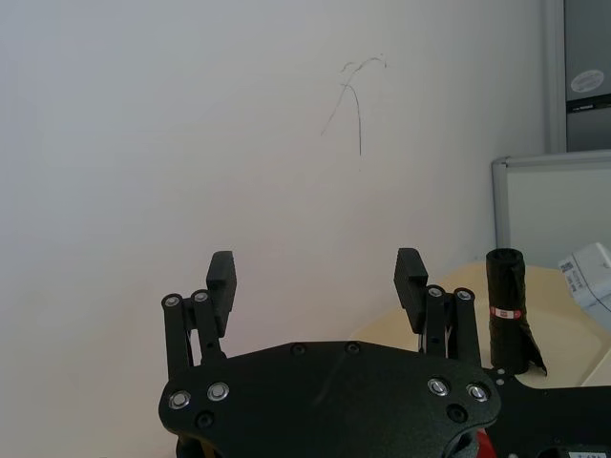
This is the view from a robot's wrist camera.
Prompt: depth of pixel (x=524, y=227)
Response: approximately 0.897 m

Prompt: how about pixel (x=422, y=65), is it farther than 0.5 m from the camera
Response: yes

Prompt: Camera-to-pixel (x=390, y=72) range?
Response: approximately 0.657 m

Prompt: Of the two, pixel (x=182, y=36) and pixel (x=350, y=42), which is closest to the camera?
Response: pixel (x=182, y=36)

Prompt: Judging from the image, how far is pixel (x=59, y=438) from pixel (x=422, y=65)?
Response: approximately 0.780 m

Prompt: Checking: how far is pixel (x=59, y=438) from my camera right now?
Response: approximately 0.363 m

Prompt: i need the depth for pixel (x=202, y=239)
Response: approximately 0.457 m

